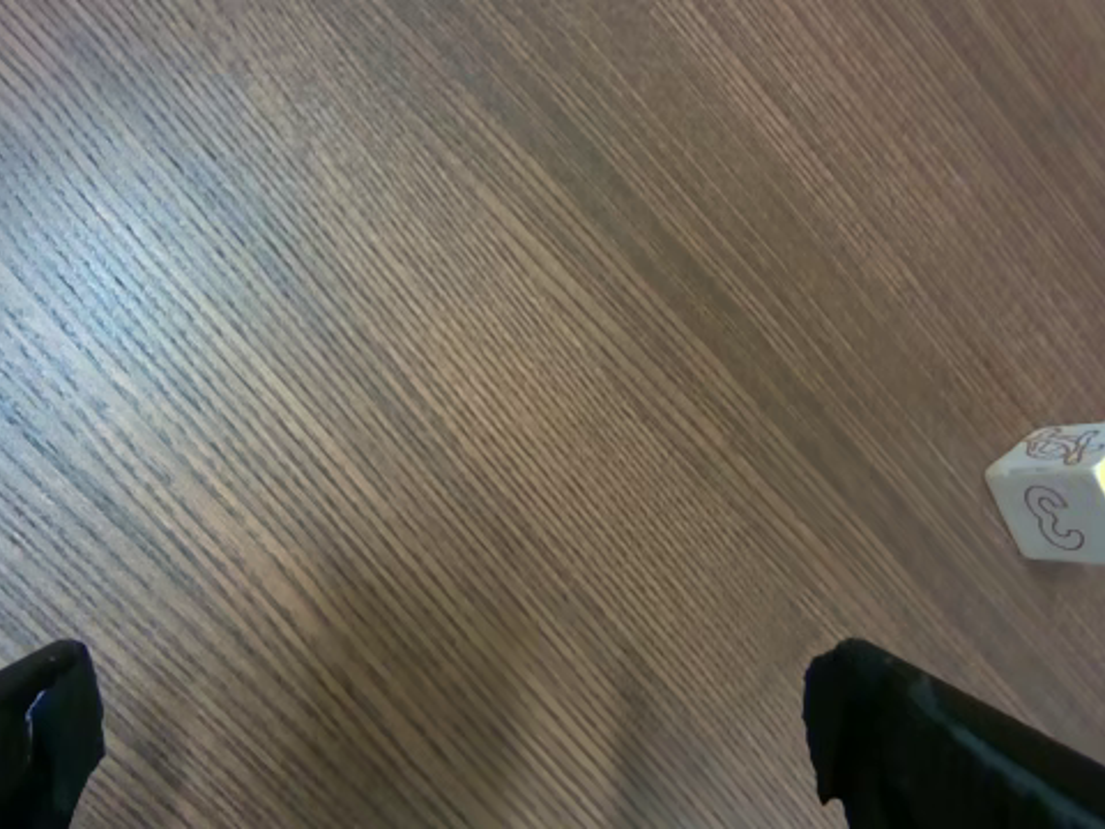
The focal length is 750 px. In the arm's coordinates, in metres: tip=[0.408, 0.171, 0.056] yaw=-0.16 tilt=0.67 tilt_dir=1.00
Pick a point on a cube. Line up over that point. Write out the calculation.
Cube: pixel (1096, 505)
Spot straight below the gripper: (365, 616)
Gap right in the picture ≈ 0.188 m
Gap up in the picture ≈ 0.025 m
Picture right, in the arm's axes = (cos(yaw), sin(yaw)) = (cos(-0.16), sin(-0.16)) = (0.987, -0.159)
Picture up, in the arm's axes = (-sin(yaw), cos(yaw)) = (0.159, 0.987)
Move = gap right · picture right + gap up · picture up = 0.188 · (0.987, -0.159) + 0.025 · (0.159, 0.987) = (0.190, -0.005) m
Target = tip + move = (0.408, 0.171) + (0.190, -0.005) = (0.598, 0.166) m
Distance to move = √(0.190² + (-0.005)²) = 0.190 m
Already lined up (within 0.02 m)? 0.190 ≥ 0.02, so no
